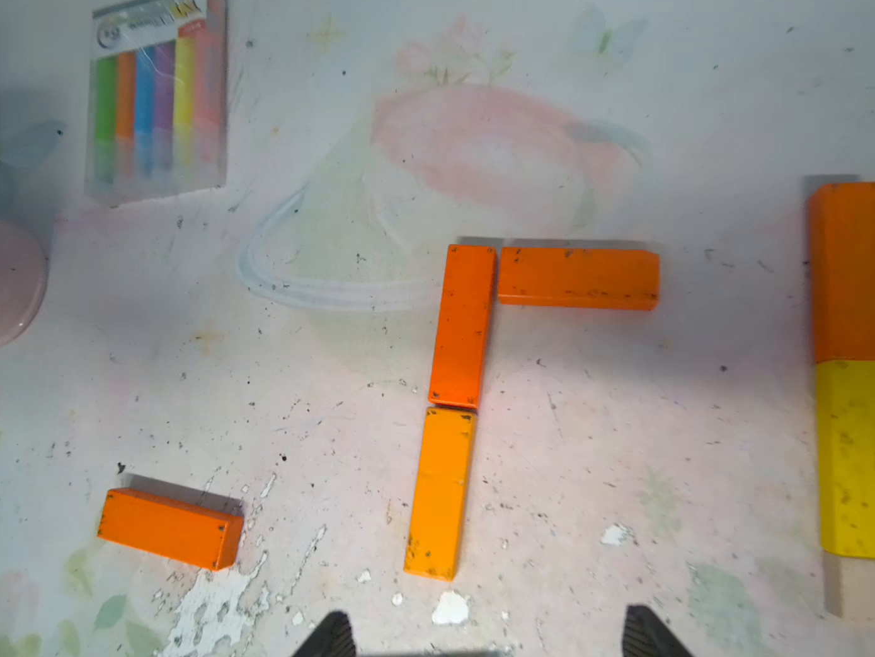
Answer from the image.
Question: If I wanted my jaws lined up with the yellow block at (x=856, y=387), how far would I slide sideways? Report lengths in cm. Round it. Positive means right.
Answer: 19

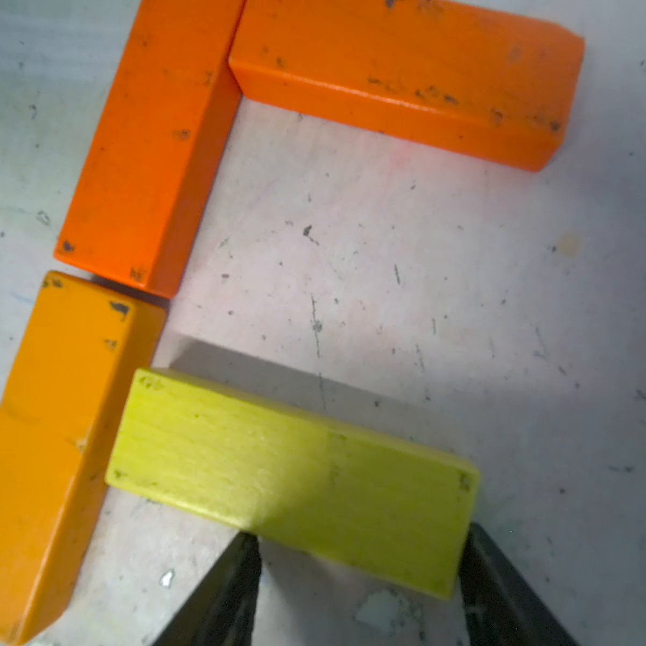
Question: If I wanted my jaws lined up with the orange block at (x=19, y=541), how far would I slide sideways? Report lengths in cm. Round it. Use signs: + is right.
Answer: -9

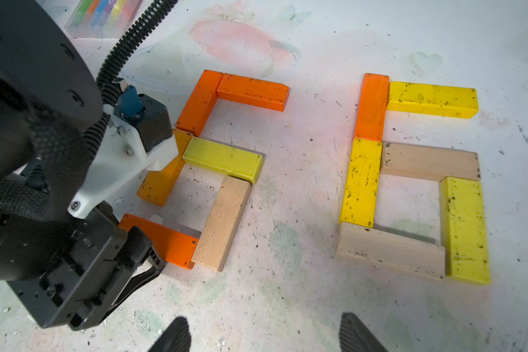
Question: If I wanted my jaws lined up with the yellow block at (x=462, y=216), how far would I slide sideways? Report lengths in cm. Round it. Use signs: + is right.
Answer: 19

